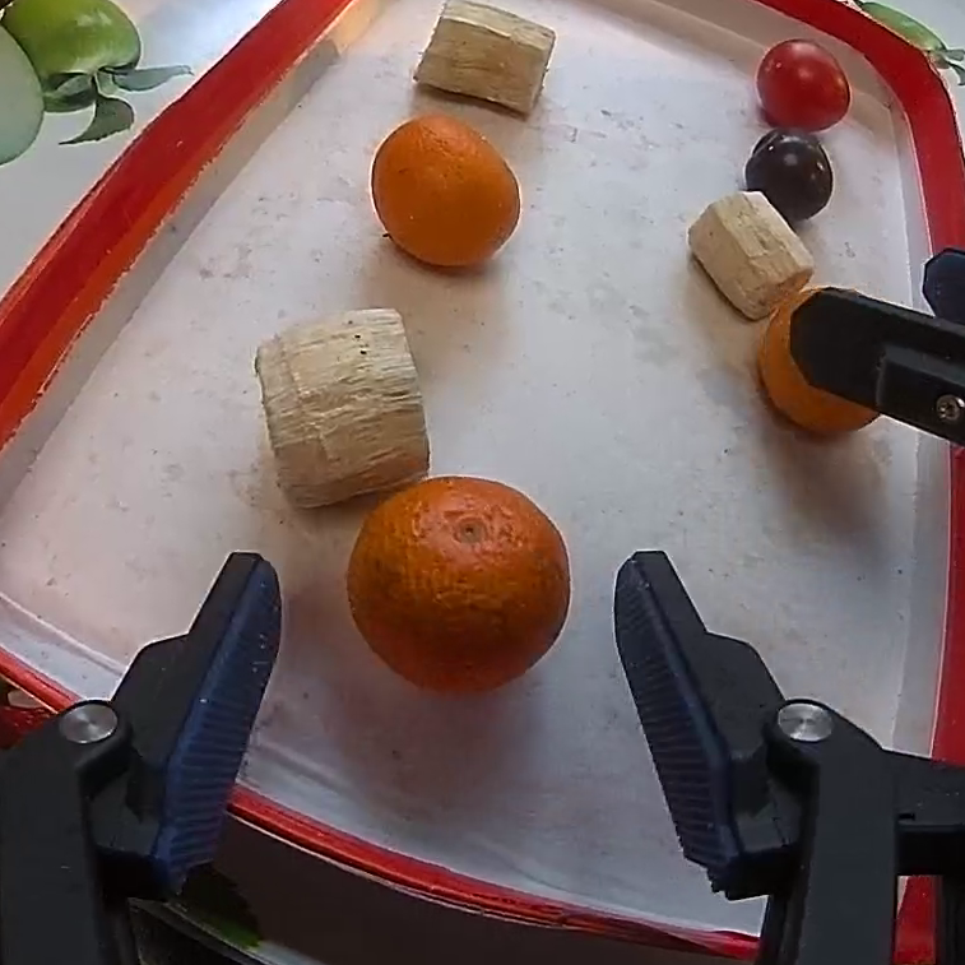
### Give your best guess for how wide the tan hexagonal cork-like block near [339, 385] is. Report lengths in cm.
2.5

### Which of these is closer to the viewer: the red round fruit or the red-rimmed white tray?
red-rimmed white tray

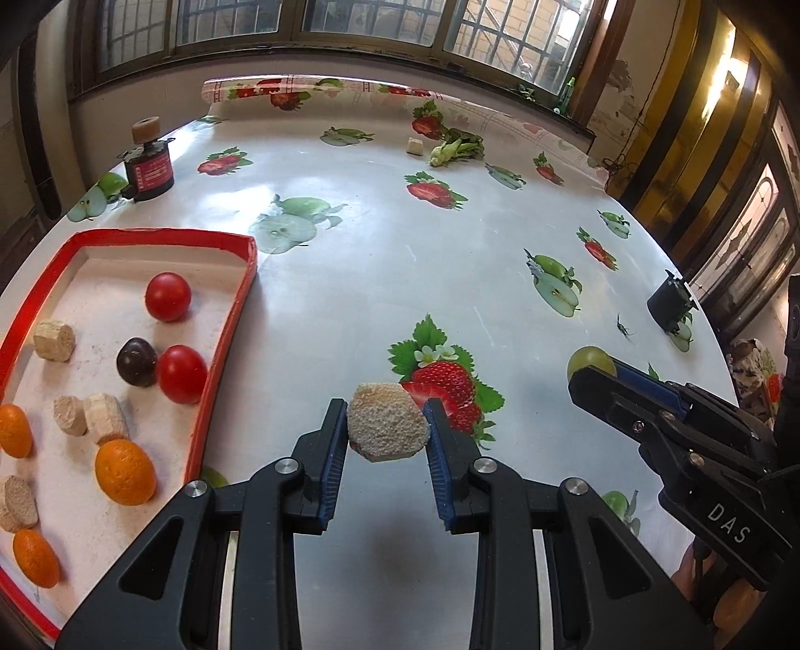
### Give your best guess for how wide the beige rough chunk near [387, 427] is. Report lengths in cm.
2.7

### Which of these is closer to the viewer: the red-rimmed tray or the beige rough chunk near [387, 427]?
beige rough chunk

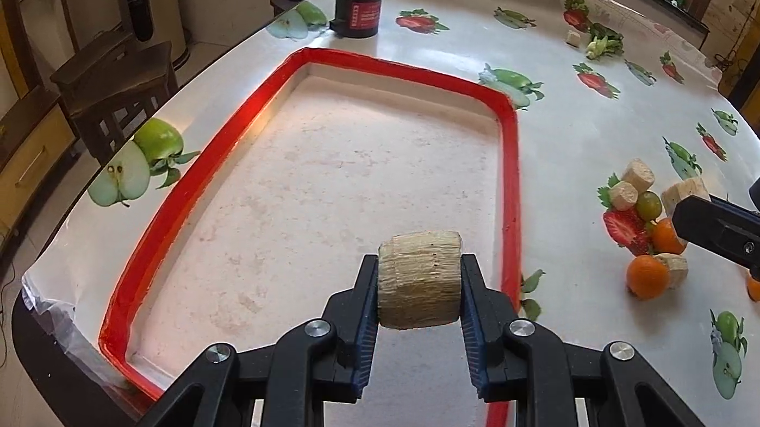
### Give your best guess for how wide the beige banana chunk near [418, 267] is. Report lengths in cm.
2.6

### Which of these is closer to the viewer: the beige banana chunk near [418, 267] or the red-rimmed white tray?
beige banana chunk

